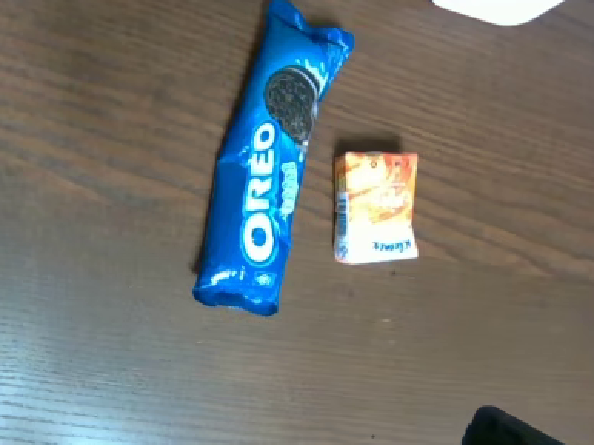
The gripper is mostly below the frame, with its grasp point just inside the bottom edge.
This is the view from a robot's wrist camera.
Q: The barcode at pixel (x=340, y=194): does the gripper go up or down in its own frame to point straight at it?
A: down
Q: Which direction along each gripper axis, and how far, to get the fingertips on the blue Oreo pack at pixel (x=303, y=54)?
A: right: 4.9 centimetres, up: 4.9 centimetres, forward: 26.3 centimetres
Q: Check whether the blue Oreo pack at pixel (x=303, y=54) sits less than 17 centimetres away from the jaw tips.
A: no
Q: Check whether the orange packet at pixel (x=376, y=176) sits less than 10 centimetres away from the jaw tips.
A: no
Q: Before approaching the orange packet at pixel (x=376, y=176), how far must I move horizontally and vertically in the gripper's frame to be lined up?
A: right: 10.1 centimetres, down: 2.5 centimetres
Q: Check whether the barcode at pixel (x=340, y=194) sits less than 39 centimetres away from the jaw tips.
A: yes
